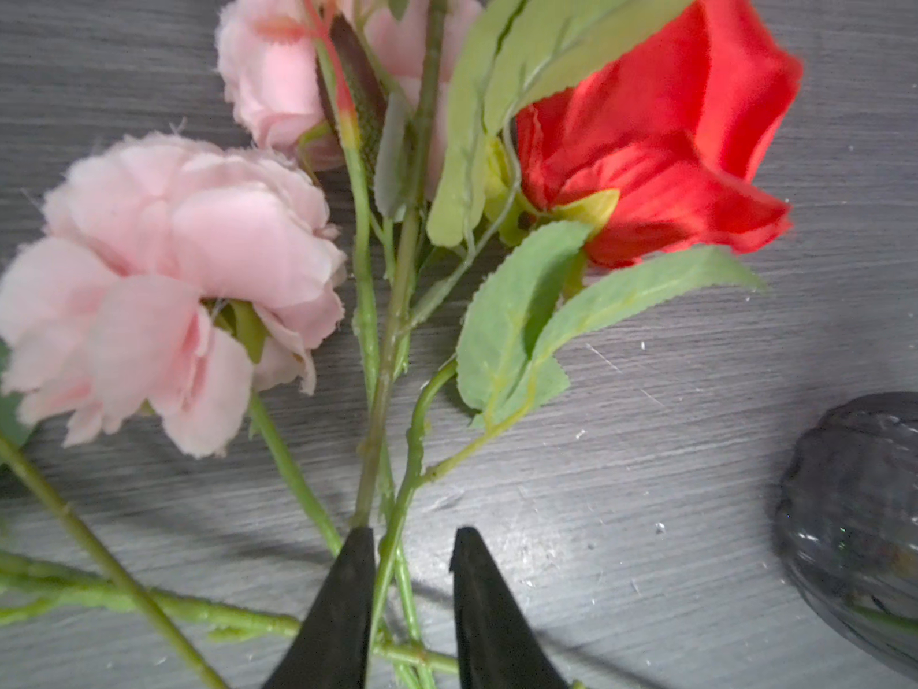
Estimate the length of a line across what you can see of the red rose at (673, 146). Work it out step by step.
Real span ≈ 5.2 cm
Opposite edges: (619, 59), (740, 252)
Apparent span = √((740 − 619)² + (252 − 59)²) = 228 px
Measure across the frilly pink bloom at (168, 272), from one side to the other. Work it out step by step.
Real span ≈ 5.6 cm
Opposite edges: (156, 412), (181, 137)
Apparent span = √((181 − 156)² + (412 − 137)²) = 276 px
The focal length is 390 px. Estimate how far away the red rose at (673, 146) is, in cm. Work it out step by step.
Distance from the camera = focal length × real span / apparent span = 390 × 5.2 / 228 = 8.9 cm
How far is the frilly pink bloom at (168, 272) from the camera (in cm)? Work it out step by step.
Distance from the camera = focal length × real span / apparent span = 390 × 5.6 / 276 = 7.9 cm
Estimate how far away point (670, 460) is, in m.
0.162
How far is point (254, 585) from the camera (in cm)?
12.8
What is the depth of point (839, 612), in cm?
15.8
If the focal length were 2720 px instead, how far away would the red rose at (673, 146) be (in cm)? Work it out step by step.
Distance from the camera = focal length × real span / apparent span = 2720 × 5.2 / 228 = 62.0 cm
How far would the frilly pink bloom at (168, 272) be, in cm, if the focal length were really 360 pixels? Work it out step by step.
Distance from the camera = focal length × real span / apparent span = 360 × 5.6 / 276 = 7.3 cm
